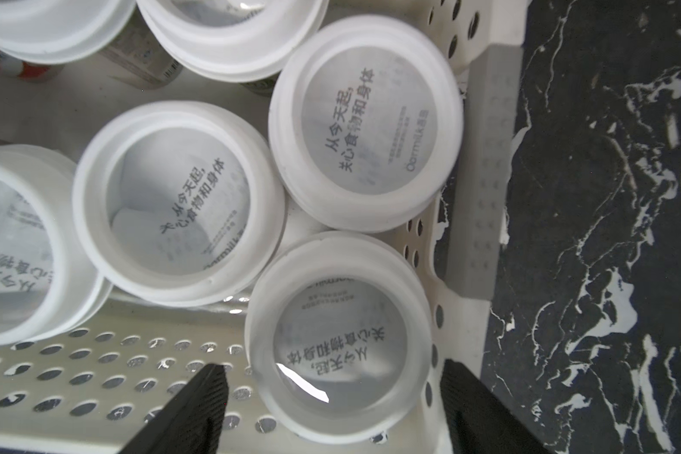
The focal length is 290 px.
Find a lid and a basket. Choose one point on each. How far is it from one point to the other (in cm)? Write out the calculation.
Lid: at (366, 104), depth: about 10.3 cm
Basket: at (67, 393), depth: about 12.5 cm
Gap in the image plane: about 16.7 cm
Depth gap = 12.5 - 10.3 = 2.2 cm
Total distance = sqrt(gap in the image plane^2 + depth gap^2) = sqrt(16.7^2 + 2.2^2) = 16.8 cm
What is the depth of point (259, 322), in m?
0.099
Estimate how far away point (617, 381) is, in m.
0.186
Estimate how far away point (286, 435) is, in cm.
11.2
